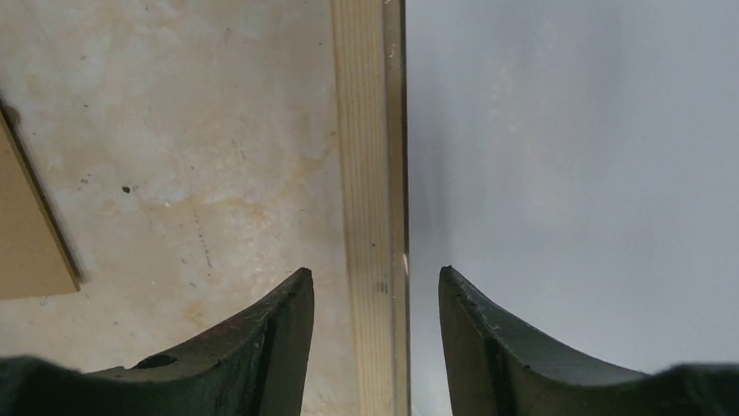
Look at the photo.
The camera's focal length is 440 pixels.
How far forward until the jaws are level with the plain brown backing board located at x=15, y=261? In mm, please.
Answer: Still 27 millimeters.
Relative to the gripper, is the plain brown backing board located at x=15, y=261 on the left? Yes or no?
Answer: yes
